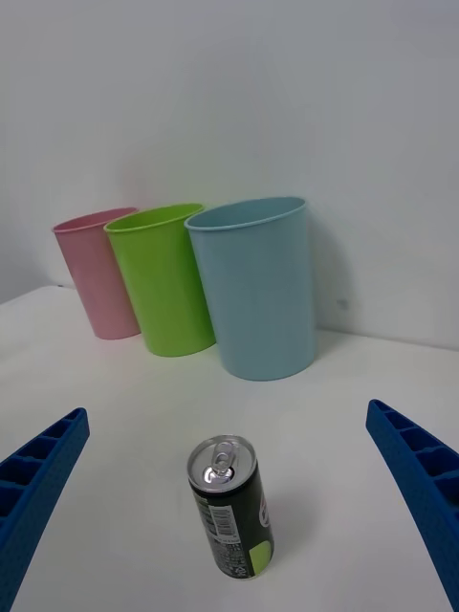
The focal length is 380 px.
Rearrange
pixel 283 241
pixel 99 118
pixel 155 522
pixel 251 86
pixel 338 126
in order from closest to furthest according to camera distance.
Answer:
pixel 155 522 < pixel 283 241 < pixel 338 126 < pixel 251 86 < pixel 99 118

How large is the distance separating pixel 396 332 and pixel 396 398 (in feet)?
0.441

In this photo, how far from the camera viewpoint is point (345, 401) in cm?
45.7

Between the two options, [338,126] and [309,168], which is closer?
[338,126]

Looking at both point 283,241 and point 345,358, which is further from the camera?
point 345,358

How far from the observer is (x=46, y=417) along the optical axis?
537 millimetres

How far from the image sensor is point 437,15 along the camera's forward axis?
0.378 metres

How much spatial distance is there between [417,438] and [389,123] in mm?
437

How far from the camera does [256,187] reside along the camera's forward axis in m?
0.583

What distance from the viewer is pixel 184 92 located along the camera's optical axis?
584mm

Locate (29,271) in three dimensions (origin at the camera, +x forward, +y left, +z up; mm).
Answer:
(1183, 622, 120)

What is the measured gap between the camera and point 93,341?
0.735 meters

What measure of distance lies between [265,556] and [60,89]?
2.817ft

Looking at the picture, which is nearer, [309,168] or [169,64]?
[309,168]

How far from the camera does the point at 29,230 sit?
1.075m

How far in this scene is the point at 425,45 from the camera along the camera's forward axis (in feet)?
1.289

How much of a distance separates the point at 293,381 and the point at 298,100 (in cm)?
37.2

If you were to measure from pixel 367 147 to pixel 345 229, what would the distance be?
0.361 feet

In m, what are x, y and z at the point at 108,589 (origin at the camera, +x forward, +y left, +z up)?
(0.305, 0.096, -0.231)

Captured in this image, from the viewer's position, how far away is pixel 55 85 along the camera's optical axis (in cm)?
74.7

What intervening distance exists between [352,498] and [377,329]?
0.946 feet

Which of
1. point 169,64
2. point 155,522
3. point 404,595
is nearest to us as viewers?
point 404,595

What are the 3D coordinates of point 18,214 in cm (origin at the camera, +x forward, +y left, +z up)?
(106.8, 59.3, 27.0)
